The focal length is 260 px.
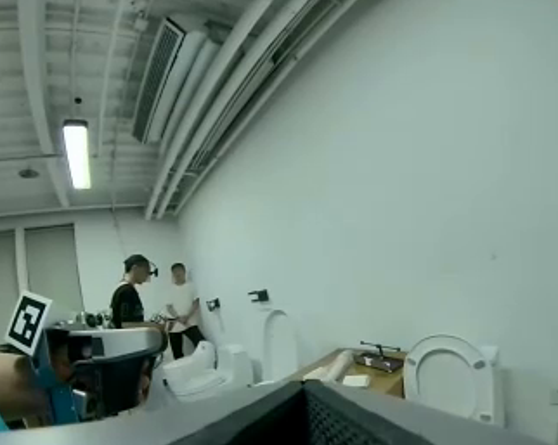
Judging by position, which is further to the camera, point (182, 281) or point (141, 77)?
point (182, 281)

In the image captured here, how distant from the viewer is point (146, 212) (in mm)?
3779

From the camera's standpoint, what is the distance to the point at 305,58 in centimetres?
169.0

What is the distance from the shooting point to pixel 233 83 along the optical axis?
5.775ft

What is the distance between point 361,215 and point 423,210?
0.358m

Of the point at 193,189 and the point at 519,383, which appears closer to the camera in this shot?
the point at 519,383

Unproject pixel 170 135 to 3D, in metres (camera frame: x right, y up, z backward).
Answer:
(-1.008, 0.814, -2.348)

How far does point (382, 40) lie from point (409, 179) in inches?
30.85

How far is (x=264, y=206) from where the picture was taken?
2.145 metres

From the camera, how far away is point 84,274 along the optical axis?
325.6 centimetres

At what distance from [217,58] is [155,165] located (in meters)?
2.139

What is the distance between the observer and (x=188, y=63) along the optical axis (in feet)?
5.470

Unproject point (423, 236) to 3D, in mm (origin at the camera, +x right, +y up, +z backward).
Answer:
(664, -54, -1096)

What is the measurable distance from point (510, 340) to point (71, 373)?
4.289 ft

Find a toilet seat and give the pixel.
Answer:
[453, 374]

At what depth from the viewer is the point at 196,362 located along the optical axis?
2755mm

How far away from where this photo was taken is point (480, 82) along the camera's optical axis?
0.847 metres

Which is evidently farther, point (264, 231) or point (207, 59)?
point (264, 231)
